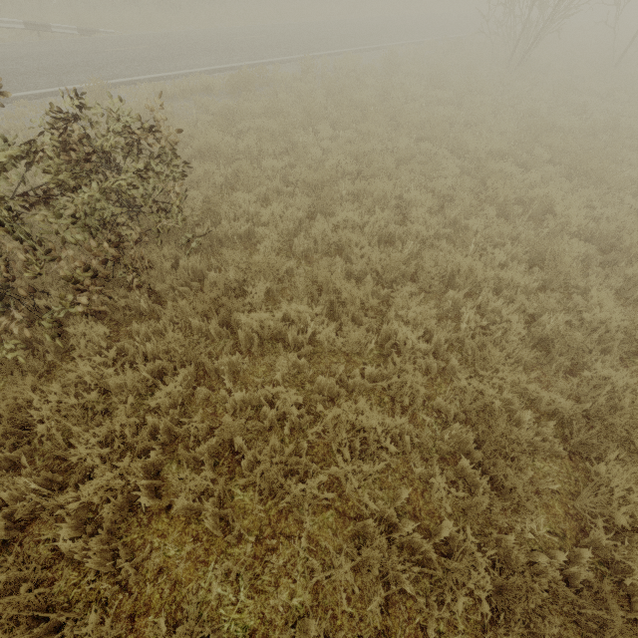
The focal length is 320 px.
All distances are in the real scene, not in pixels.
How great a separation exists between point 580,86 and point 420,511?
16947 mm

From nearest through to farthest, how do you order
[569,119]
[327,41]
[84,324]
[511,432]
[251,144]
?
[511,432], [84,324], [251,144], [569,119], [327,41]

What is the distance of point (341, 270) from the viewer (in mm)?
5188

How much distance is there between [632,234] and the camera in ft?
18.6

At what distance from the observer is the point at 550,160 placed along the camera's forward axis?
845 centimetres

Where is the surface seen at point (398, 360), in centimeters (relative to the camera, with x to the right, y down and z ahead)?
(93, 48, 373)

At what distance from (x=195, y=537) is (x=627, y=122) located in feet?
48.8

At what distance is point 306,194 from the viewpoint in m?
6.75

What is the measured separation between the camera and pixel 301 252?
220 inches

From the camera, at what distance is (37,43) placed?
43.1 ft

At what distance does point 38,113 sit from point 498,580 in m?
13.7

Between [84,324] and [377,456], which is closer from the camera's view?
[377,456]

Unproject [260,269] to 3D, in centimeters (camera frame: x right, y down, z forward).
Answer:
(-90, -76, 492)

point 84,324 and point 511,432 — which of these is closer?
point 511,432

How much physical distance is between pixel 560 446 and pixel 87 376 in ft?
16.8

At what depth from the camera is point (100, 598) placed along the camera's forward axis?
105 inches

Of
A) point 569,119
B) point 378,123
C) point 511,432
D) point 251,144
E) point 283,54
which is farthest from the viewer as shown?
point 283,54

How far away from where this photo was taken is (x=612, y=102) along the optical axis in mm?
11859

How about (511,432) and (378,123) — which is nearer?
(511,432)

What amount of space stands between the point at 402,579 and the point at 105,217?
16.5 feet

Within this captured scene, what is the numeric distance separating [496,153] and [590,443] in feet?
24.5

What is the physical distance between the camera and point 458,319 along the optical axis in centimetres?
489

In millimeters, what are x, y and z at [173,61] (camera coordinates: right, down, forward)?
(-5577, -9908, 12266)
